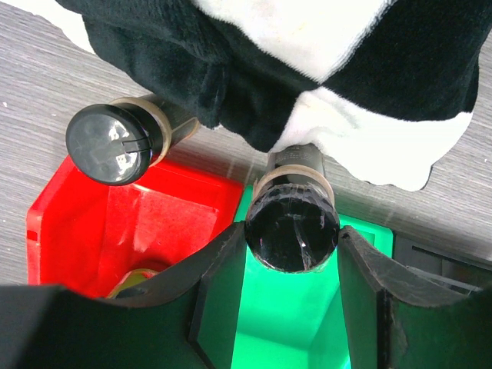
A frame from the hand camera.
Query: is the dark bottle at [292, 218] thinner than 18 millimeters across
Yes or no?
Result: no
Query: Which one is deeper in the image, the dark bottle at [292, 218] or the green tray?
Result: Of the green tray and the dark bottle at [292, 218], the one sitting further away is the green tray.
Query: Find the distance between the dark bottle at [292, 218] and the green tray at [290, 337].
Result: The distance separating the dark bottle at [292, 218] and the green tray at [290, 337] is roughly 245 millimeters.
